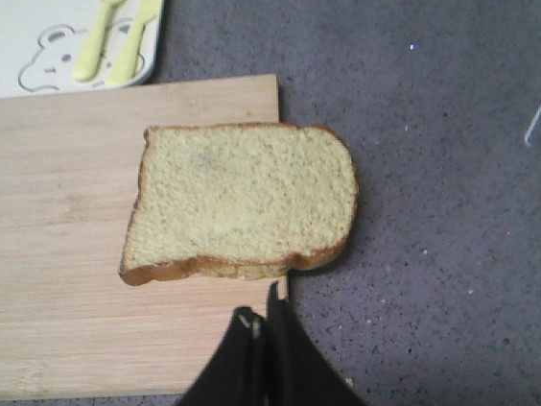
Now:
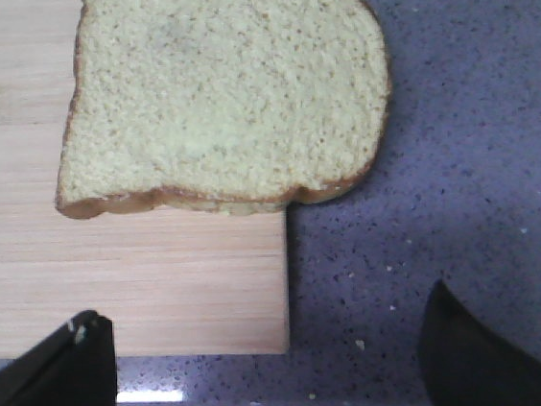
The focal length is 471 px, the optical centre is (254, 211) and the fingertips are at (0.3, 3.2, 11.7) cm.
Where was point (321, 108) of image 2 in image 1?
[309, 202]
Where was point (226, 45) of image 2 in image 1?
[244, 164]
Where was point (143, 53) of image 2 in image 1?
[186, 170]
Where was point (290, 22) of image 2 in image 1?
[287, 149]
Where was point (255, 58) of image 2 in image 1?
[263, 171]
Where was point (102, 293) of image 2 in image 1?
[146, 339]
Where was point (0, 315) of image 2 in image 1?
[67, 358]
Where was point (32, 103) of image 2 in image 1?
[104, 207]
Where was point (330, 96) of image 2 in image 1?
[315, 194]
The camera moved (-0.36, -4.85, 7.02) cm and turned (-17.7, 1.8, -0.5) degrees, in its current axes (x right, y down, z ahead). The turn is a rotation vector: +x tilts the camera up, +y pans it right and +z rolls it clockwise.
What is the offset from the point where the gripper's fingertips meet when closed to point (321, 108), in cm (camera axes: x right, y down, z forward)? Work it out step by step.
Same point in image 1: (309, 202)
Lens distortion: small
With the camera's turn undone = (309, 202) rotated by (17.7, -1.8, 0.5) degrees = (297, 51)
Shift in y = 51 − 108 = -57 px
Pixels from centre = 51 − 211 = -160 px
Depth = (focal length × move down − pixels from centre × move ahead) / shift = (471 × (-4.85) − (-160) × 7.02) / (-57) = (-2284.35 − (-1123.2)) / (-57) = -1161.15 / (-57) = 20.4 cm
Right of the camera = (x − centre x) × depth / focal length = (321 − 254) × 20.4 / 471 = 2.9 cm
Down from the camera = (y − centre y) × depth / focal length = (108 − 211) × 20.4 / 471 = -4.5 cm
Offset = (right, down, depth) − fingertips = (2.9, -4.5, 20.4) − (0.3, 3.2, 11.7) = (2.6, -7.7, 8.7) cm
Between the fingers? no
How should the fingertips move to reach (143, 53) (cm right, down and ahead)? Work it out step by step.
Same point in image 1: (186, 170)
Lens distortion: small
With the camera's turn undone = (186, 170) rotated by (17.7, -1.8, 0.5) degrees = (166, 13)
Shift in y = 13 − 53 = -40 px
Pixels from centre = 13 − 211 = -198 px
Depth = (focal length × move down − pixels from centre × move ahead) / shift = (471 × (-4.85) − (-198) × 7.02) / (-40) = (-2284.35 − (-1389.96)) / (-40) = -894.39 / (-40) = 22.4 cm
Right of the camera = (x − centre x) × depth / focal length = (143 − 254) × 22.4 / 471 = -5.3 cm
Down from the camera = (y − centre y) × depth / focal length = (53 − 211) × 22.4 / 471 = -7.5 cm
Offset = (right, down, depth) − fingertips = (-5.3, -7.5, 22.4) − (0.3, 3.2, 11.7) = (-5.6, -10.7, 10.7) cm
Between the fingers? no
